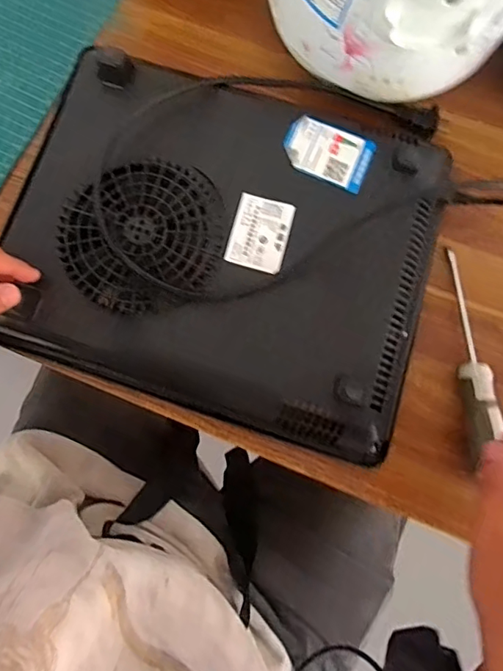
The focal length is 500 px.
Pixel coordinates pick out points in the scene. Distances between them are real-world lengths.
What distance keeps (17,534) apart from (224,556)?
0.698 ft

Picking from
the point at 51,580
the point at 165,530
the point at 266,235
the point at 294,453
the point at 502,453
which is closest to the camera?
the point at 51,580

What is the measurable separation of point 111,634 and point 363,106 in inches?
16.99

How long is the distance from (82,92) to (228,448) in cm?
55.0

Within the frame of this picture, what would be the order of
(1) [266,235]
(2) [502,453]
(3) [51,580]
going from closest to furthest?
(3) [51,580] → (2) [502,453] → (1) [266,235]

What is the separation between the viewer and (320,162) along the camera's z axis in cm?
37.4

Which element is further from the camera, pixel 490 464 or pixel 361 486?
pixel 361 486

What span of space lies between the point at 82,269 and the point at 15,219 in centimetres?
8.5

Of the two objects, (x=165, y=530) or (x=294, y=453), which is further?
(x=165, y=530)

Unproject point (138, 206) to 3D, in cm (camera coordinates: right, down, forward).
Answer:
(-8.7, -10.0, 36.2)

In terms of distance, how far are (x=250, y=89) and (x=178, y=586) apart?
0.397m

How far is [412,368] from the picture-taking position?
42.2 cm

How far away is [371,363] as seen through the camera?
0.369 metres

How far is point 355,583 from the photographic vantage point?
22.46 inches

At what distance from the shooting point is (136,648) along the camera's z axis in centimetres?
33.1

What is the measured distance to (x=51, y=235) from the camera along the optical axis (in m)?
0.360

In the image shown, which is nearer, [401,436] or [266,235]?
[266,235]

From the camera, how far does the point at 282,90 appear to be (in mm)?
399

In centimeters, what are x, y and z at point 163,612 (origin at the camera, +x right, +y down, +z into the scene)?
(-6.3, 18.3, 36.9)

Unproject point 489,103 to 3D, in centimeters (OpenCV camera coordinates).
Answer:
(22.3, -22.2, 46.0)

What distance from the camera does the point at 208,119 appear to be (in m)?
0.397

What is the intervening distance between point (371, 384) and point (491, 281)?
0.167 m

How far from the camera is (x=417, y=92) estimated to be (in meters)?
0.400
